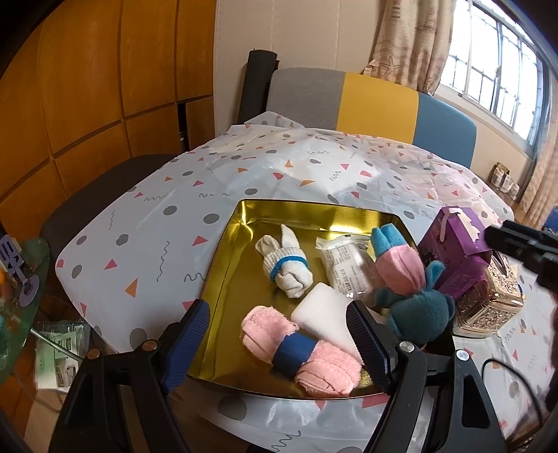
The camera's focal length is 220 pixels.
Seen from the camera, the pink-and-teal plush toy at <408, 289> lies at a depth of 20 centimetres.
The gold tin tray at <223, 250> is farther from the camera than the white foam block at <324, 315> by 6 centimetres.
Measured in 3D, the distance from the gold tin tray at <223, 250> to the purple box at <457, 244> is 30 centimetres.
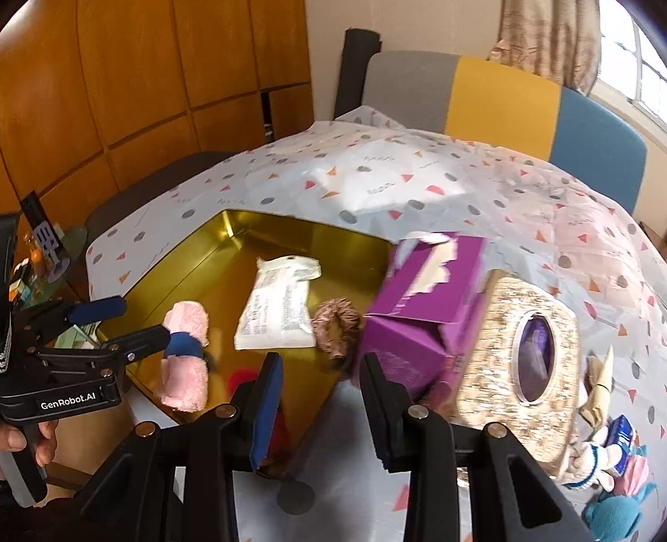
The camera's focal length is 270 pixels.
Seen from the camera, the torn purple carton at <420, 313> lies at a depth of 14 centimetres.
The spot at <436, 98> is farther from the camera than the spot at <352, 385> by 53 centimetres.
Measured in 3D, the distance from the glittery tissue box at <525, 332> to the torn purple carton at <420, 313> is 10 centimetres.
